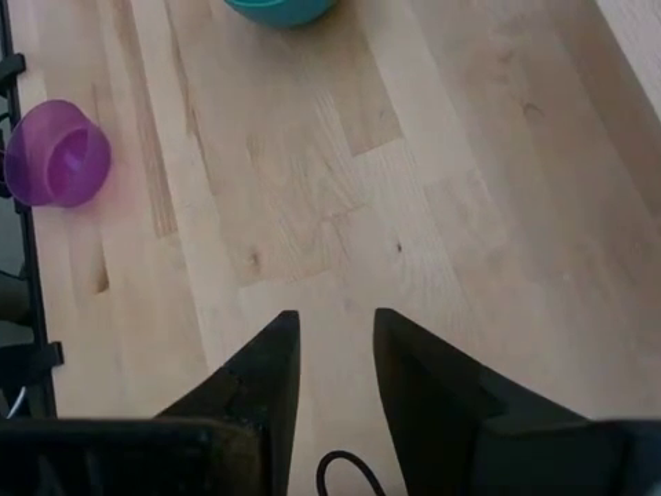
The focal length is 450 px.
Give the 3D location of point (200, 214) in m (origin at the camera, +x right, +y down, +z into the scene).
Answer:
(-0.131, -0.034, 0.435)

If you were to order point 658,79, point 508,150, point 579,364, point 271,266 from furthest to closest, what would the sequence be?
1. point 271,266
2. point 508,150
3. point 579,364
4. point 658,79

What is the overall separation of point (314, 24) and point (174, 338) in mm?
337

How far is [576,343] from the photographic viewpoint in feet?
1.103

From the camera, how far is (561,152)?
36.3 cm

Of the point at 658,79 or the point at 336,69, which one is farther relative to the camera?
the point at 336,69

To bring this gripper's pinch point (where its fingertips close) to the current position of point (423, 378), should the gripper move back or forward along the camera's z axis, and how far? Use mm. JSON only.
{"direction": "back", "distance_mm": 34}

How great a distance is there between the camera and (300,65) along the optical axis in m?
0.436

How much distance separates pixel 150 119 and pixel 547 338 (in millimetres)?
433

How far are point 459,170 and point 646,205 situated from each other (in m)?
0.133

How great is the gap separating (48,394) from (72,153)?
0.272 metres

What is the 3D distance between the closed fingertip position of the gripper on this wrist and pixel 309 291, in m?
0.285

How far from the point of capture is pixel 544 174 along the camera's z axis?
363 mm

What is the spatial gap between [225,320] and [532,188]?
28.4cm

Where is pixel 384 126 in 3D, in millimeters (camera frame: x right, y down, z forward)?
(47, -108, 403)

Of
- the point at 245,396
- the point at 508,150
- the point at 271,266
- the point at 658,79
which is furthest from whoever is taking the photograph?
the point at 271,266

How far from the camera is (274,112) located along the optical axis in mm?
434

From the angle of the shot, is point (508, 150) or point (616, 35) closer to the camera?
point (616, 35)

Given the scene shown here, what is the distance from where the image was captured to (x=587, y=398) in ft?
1.077

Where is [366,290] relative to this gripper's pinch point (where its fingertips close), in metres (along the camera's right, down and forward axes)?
(0.029, 0.016, 0.271)

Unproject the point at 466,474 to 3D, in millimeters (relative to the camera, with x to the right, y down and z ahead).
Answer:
(19, 31, 63)

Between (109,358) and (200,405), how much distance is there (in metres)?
0.437

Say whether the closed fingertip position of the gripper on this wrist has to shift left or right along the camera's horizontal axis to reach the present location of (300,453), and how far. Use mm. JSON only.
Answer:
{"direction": "left", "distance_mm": 26}

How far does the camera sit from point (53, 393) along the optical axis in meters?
0.442

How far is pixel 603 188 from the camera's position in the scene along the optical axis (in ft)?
1.152

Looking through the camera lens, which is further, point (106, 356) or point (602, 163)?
point (106, 356)

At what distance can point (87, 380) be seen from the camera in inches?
17.10
